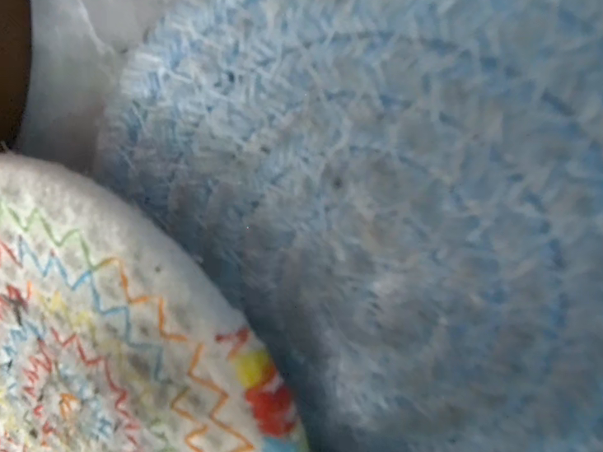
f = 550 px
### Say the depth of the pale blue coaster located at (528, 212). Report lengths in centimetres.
8.2 cm.

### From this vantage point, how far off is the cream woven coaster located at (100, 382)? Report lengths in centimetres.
10.3 cm.

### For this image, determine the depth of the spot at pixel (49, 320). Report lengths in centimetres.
10.2 cm.

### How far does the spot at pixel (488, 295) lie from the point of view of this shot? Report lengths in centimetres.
8.8 cm.

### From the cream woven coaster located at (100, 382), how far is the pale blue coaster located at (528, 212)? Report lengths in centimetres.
7.7 cm.

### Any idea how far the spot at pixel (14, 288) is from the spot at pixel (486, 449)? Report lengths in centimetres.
8.6 cm.

